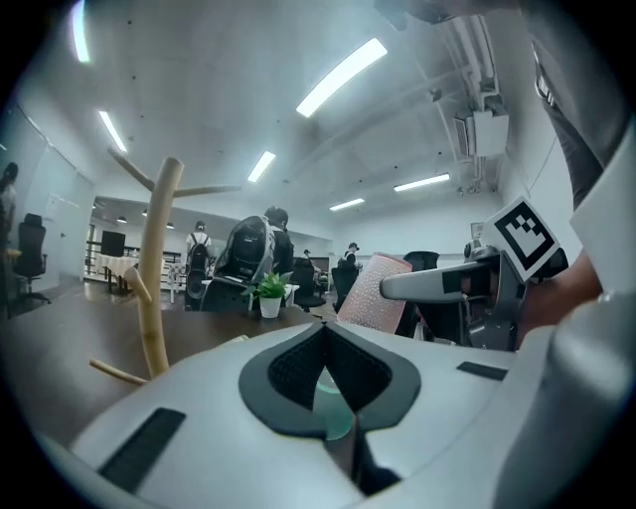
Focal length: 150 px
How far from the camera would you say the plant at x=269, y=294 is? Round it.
65 centimetres
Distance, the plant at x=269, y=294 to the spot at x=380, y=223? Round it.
493 centimetres
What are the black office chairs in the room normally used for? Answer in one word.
Sitting
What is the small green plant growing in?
A white pot
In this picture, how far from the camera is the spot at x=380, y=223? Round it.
487 centimetres
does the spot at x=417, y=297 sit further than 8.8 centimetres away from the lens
Yes
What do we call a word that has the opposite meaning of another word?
A word with the opposite meaning is called an antonym.
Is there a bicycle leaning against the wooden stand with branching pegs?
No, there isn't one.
